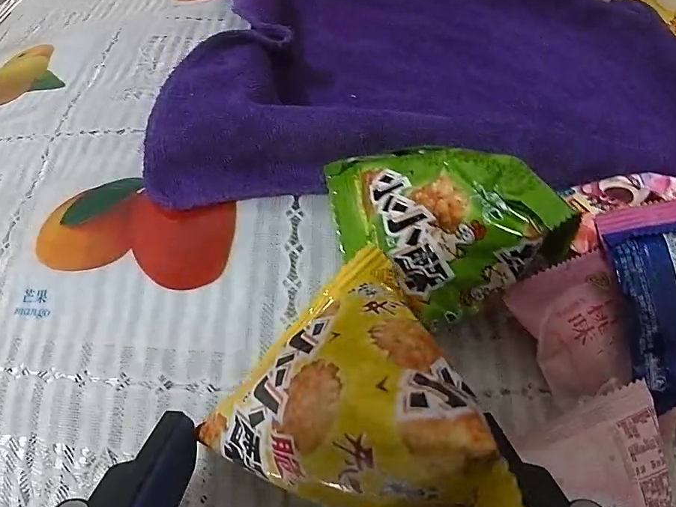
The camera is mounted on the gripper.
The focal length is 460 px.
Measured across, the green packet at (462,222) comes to 0.052 metres.
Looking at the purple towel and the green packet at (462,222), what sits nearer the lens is the green packet.
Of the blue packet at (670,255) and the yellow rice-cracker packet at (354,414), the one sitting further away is the blue packet.
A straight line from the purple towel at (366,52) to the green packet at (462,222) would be 0.156 metres long.
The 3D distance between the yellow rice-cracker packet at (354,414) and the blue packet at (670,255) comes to 0.122 metres.
